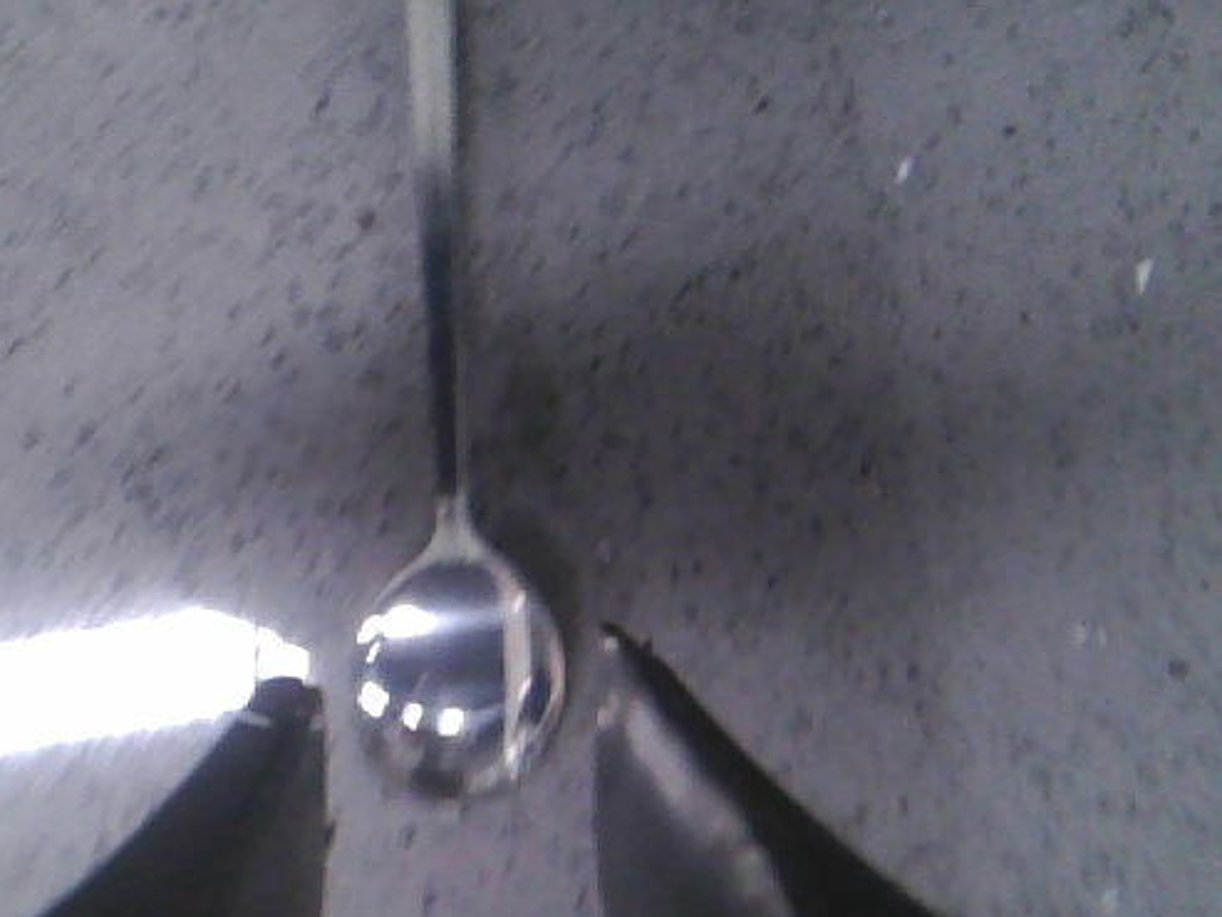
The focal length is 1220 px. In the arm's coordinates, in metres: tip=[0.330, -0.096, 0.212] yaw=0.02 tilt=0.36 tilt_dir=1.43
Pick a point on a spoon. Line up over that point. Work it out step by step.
Spoon: pixel (459, 640)
Where the gripper would land: (436, 606)
Gap right in the image ≈ 0.004 m
Gap up in the image ≈ -0.006 m
Image right, in the arm's axes = (cos(yaw), sin(yaw)) = (cos(0.02), sin(0.02)) = (1.000, 0.020)
Image up, in the arm's axes = (-sin(yaw), cos(yaw)) = (-0.020, 1.000)
Move = gap right · image right + gap up · image up = 0.004 · (1.000, 0.020) + (-0.006) · (-0.020, 1.000) = (0.004, -0.006) m
Target = tip + move = (0.330, -0.096) + (0.004, -0.006) = (0.334, -0.102) m
Length of the move = √(0.004² + (-0.006)²) = 0.007 m
Lined up to begin with (within 0.02 m)? 0.007 < 0.02, so yes
